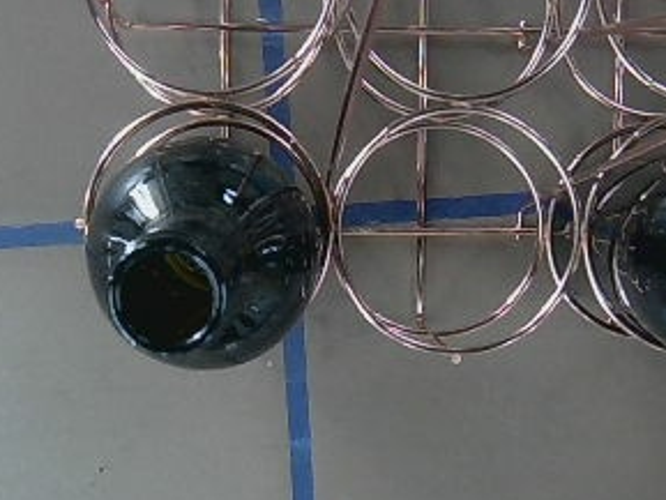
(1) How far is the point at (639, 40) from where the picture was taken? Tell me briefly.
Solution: 0.485 meters from the camera.
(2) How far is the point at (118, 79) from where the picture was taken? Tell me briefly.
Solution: 0.481 meters from the camera.
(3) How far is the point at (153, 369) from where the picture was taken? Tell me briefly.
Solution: 0.484 meters from the camera.
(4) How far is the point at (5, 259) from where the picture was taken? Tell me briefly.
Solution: 0.481 meters from the camera.
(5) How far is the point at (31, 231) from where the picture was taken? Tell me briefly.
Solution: 0.481 meters from the camera.
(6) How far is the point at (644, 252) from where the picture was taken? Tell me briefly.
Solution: 0.341 meters from the camera.
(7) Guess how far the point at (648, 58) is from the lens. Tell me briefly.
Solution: 0.485 meters.
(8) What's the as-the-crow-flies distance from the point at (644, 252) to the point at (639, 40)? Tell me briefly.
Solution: Straight line: 0.176 meters.
